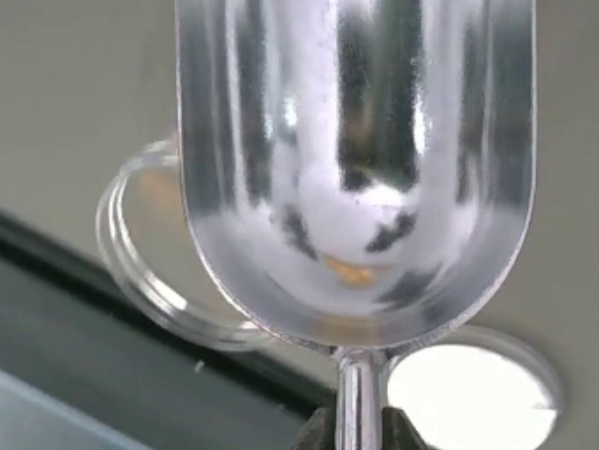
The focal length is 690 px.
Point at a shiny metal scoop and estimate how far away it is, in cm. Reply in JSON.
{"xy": [354, 30], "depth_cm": 10.3}
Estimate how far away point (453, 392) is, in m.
0.34
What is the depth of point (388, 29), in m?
0.10
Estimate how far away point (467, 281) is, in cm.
11.9
